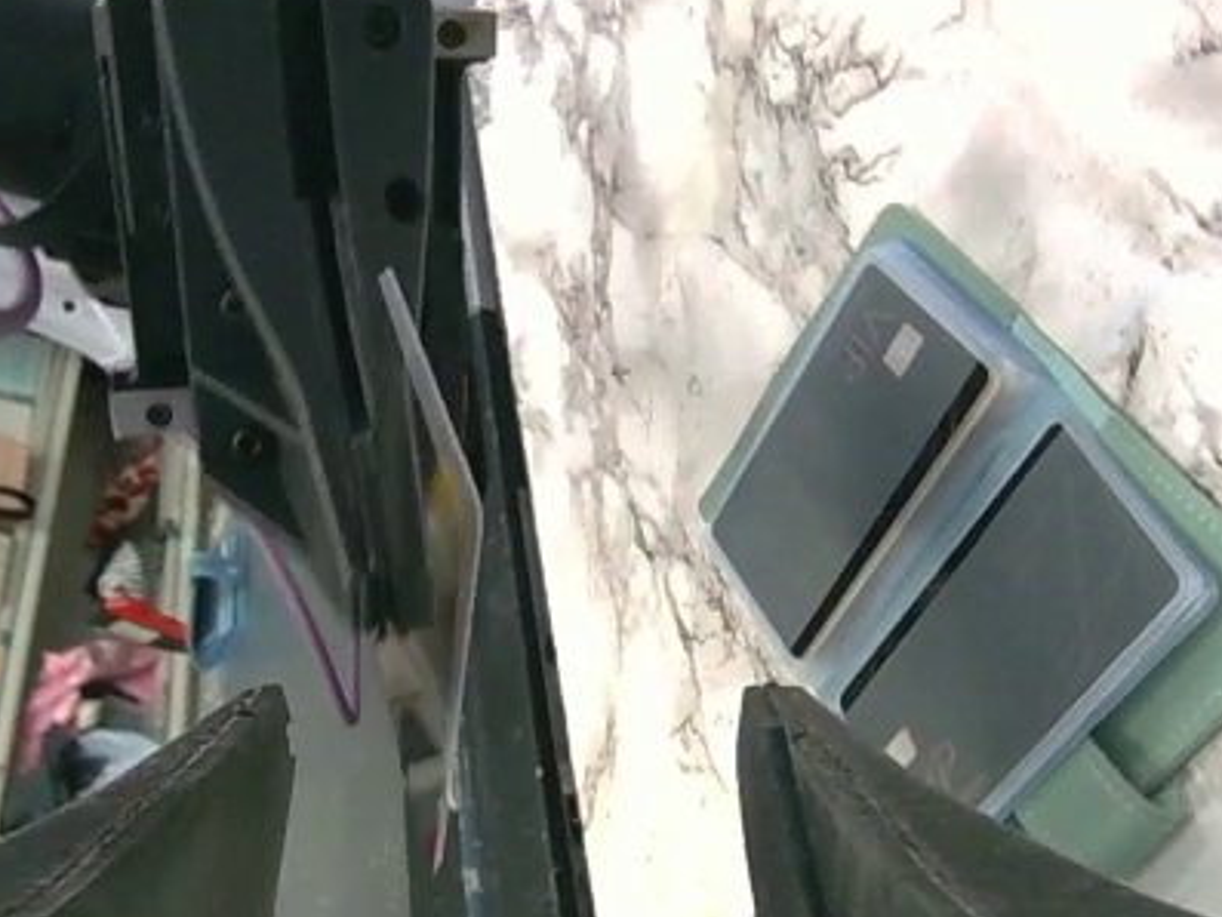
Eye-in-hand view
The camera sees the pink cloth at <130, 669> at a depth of 229 cm.
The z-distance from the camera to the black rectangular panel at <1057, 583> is 23 cm.
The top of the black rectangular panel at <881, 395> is 2 cm above the work surface.
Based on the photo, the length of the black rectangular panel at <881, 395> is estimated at 8 cm.
